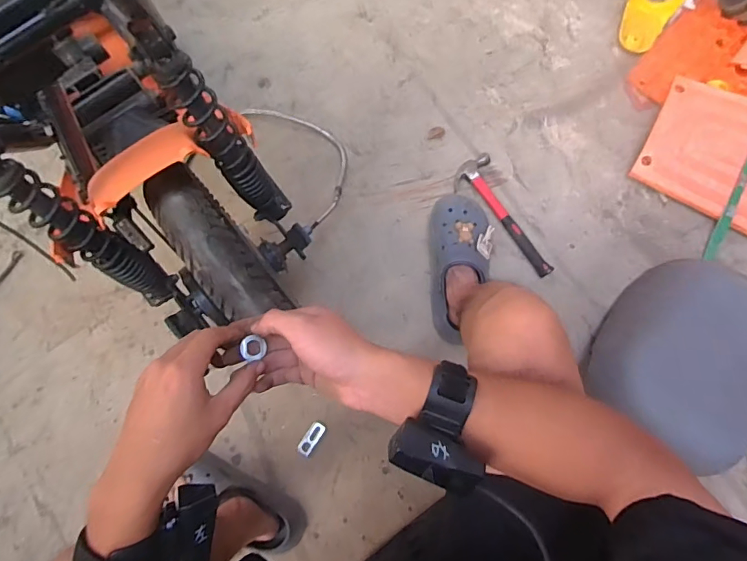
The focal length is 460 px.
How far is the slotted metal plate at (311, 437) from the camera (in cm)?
81.2
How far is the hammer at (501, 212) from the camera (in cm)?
91.5
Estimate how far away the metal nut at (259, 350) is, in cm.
42.6
